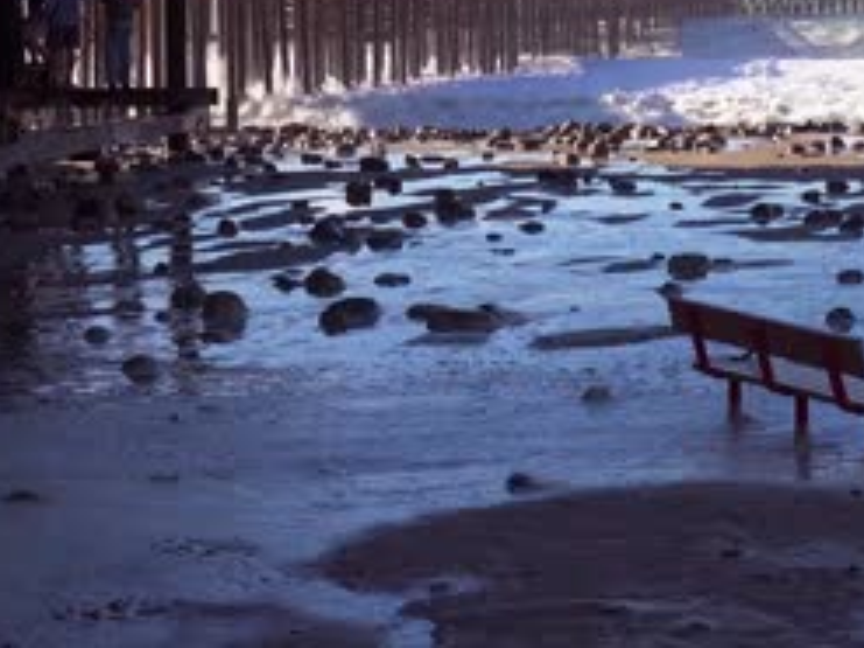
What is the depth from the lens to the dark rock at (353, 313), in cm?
1392.2
